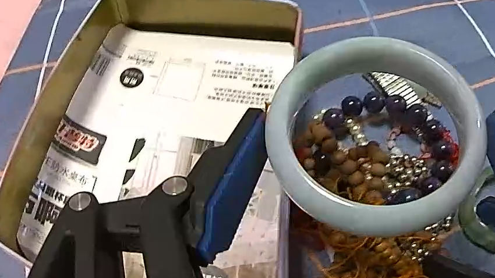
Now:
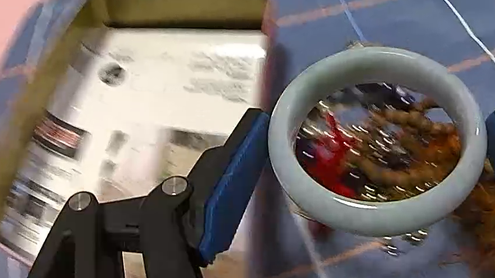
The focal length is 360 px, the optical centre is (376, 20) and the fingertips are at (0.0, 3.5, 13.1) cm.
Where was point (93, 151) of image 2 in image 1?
[112, 157]
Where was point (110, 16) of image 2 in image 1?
[130, 16]
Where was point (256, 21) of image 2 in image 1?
[282, 31]
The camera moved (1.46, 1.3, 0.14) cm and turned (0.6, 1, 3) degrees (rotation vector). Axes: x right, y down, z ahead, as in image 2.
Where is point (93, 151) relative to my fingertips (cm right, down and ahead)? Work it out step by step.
Same point in image 1: (112, 157)
Lens distortion: too large to triangulate
Depth ≈ 15.3 cm
Right of the camera ≈ -16.8 cm
Down from the camera ≈ 7.8 cm
Offset = (right, down, depth) - fingertips = (-16.8, 7.8, 15.3) - (0.0, 3.5, 13.1) = (-16.8, 4.3, 2.2) cm
Between the fingers? no
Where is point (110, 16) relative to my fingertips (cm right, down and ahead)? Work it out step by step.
Same point in image 1: (130, 16)
Lens distortion: too large to triangulate
Depth ≈ 22.3 cm
Right of the camera ≈ -20.6 cm
Down from the camera ≈ -0.3 cm
Offset = (right, down, depth) - fingertips = (-20.6, -0.3, 22.3) - (0.0, 3.5, 13.1) = (-20.6, -3.8, 9.2) cm
Between the fingers? no
